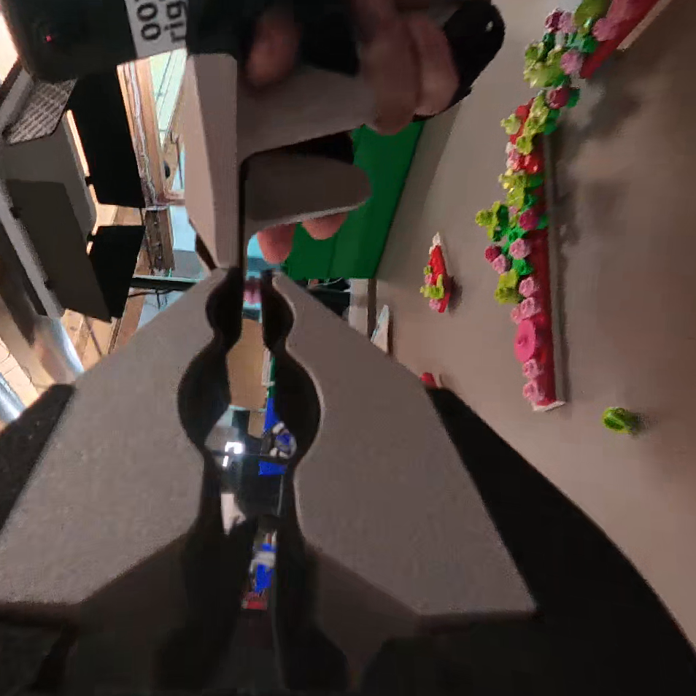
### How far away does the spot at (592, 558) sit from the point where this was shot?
3.0 in

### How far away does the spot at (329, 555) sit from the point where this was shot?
2.8 in

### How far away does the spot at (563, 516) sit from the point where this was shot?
3.2 in

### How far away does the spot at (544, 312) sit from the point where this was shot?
9.0 in

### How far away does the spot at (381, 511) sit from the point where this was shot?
3.1 in

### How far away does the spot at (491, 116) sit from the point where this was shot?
13.0 in

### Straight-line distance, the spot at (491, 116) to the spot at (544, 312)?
6.0 in

